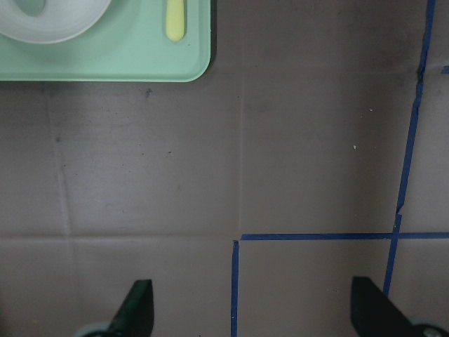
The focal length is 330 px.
In its own frame, the gripper should go toward the fork handle by 3in left and 8in up.
